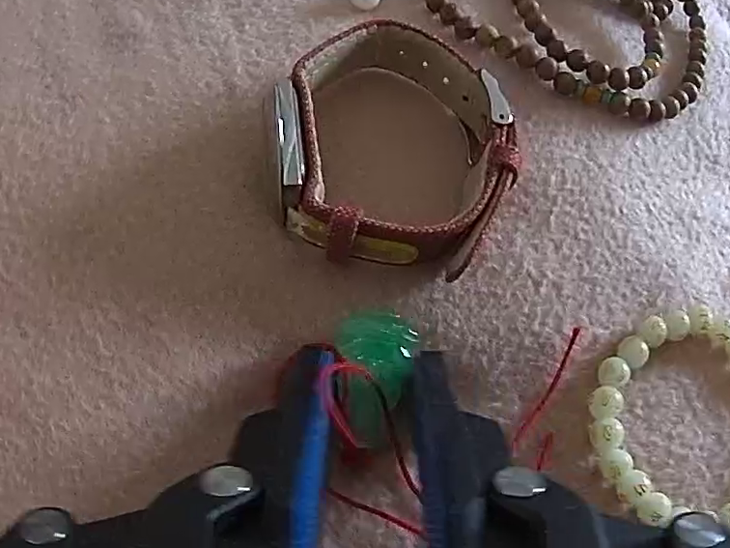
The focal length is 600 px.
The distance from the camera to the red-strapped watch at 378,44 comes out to 144 mm.
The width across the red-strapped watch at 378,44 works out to 54 mm.
